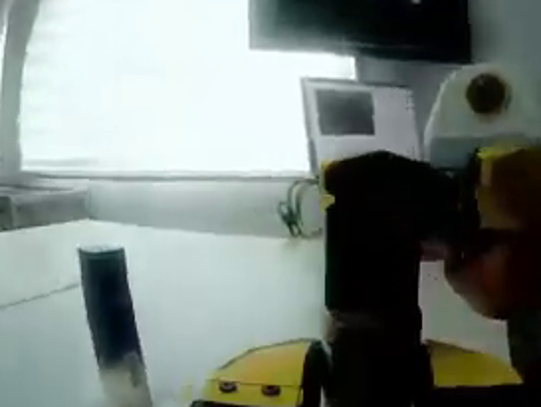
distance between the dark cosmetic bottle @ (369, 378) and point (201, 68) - 1.5 metres
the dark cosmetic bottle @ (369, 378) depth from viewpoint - 0.1 metres
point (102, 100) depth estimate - 1.7 metres
